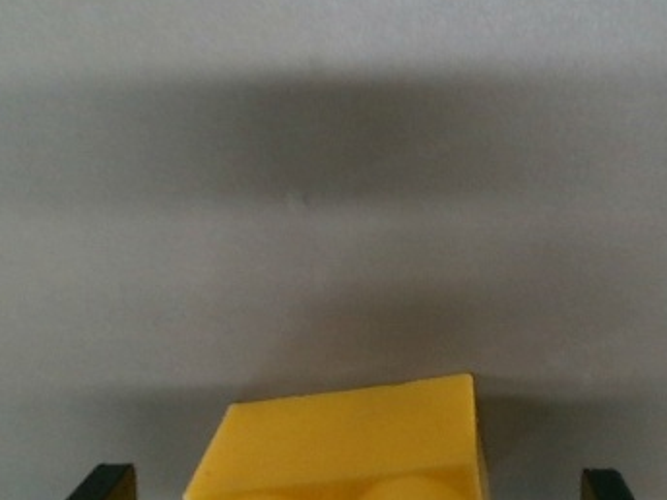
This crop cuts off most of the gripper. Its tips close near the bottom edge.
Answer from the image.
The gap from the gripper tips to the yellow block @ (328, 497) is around 0.4 inches.
